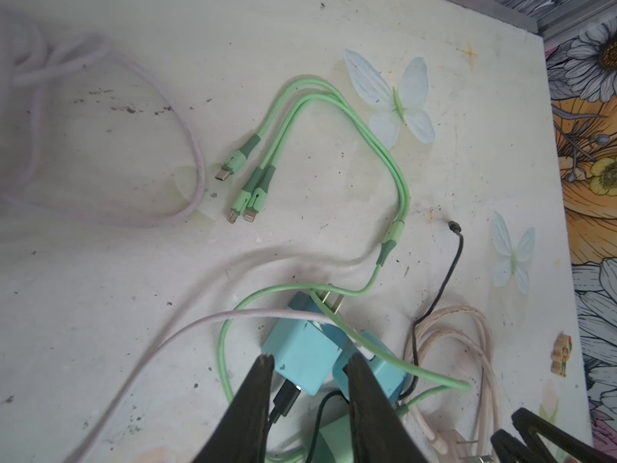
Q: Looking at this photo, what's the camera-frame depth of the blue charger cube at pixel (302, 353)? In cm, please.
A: 16.0 centimetres
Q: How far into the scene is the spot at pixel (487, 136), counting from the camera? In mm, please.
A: 308 millimetres
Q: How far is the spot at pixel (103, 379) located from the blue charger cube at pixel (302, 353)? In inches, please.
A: 4.1 inches
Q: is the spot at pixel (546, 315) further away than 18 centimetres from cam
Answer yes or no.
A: Yes
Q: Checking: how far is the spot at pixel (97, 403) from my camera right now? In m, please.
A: 0.136 metres
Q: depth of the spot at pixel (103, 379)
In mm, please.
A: 138 millimetres
